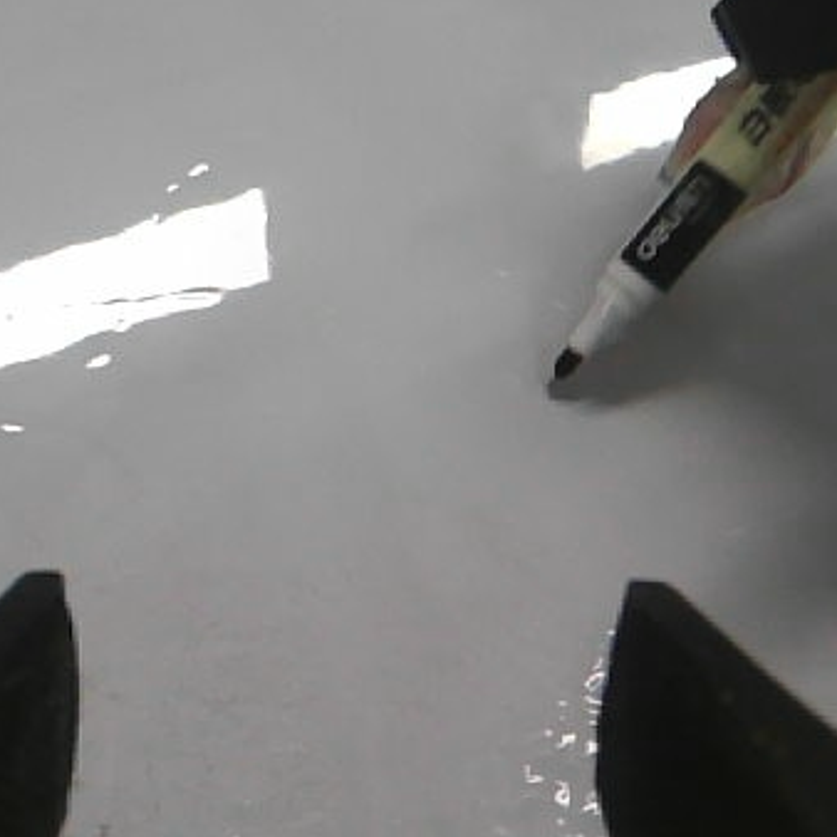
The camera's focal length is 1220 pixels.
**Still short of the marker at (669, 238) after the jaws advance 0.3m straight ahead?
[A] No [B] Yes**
[A] No

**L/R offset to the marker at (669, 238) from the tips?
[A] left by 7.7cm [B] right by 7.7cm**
[B] right by 7.7cm

